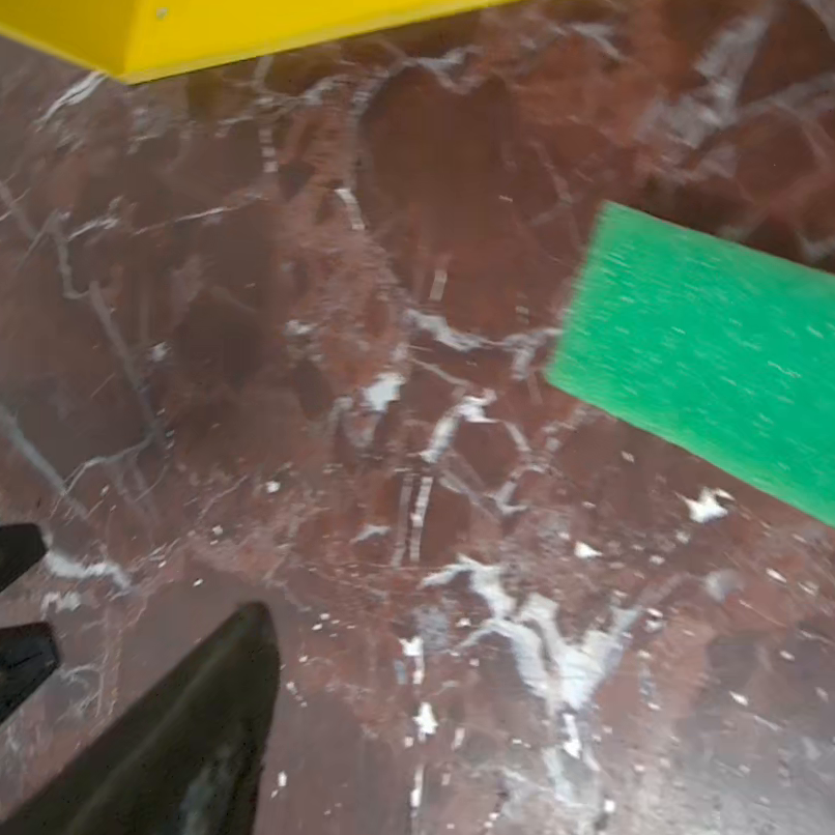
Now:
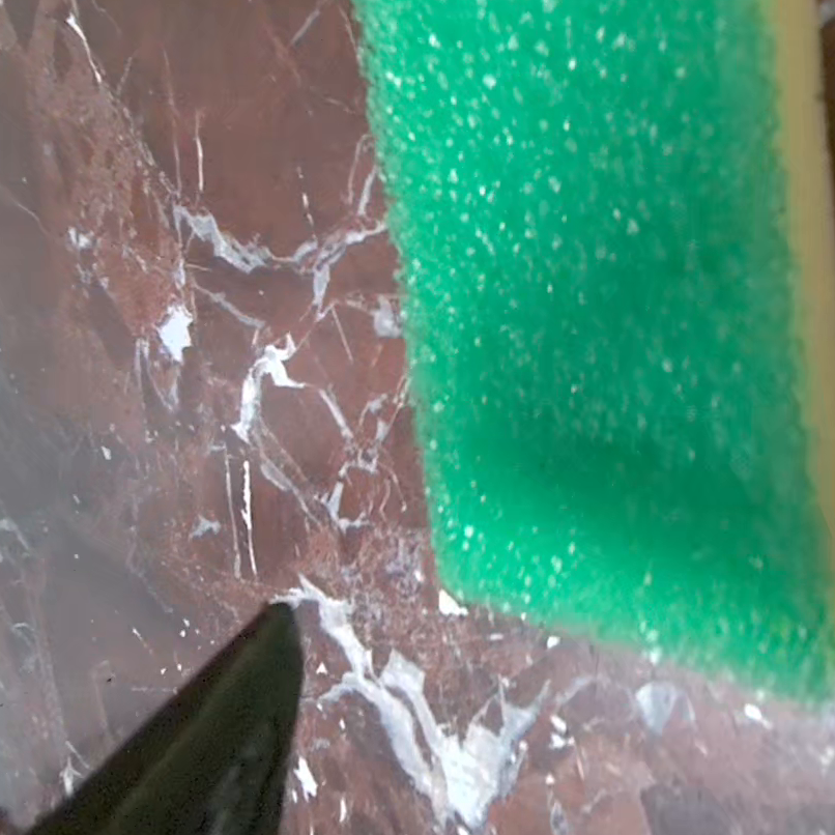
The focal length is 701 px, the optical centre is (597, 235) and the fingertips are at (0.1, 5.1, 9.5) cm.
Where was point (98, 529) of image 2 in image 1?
[238, 553]
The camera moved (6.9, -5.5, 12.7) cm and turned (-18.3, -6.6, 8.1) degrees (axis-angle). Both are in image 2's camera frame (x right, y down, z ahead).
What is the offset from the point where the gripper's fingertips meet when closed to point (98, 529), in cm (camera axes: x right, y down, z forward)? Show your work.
Match in image 1: (238, 553)
Lens distortion: small
Corrected for the turn = (238, 553) rotated by (18.3, 6.6, -8.1) degrees = (388, 337)
Shift in x = 388 - 98 = 290 px
Pixels from centre = 388 - 597 = -209 px
Depth = (focal length × move right - pixels from centre × move ahead) / shift = (701 × 6.9 - (-209) × 12.7) / 290 = (4836.9 - (-2654.3)) / 290 = 7491.2 / 290 = 25.8 cm
Right of the camera ≈ -18.4 cm
Down from the camera ≈ 10.1 cm
Offset = (right, down, depth) - fingertips = (-18.4, 10.1, 25.8) - (0.1, 5.1, 9.5) = (-18.5, 5.0, 16.3) cm
If I closed now, would that point be between the fingertips? no
